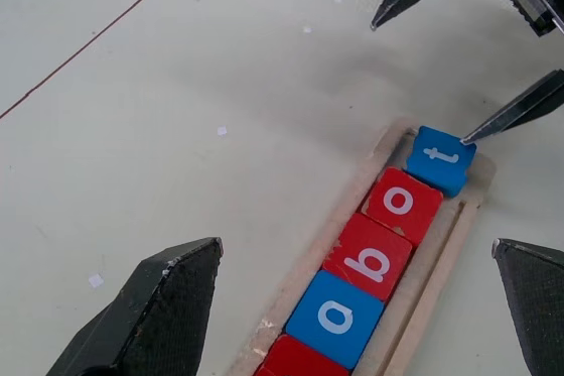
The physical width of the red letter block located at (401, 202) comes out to 0.030 metres.
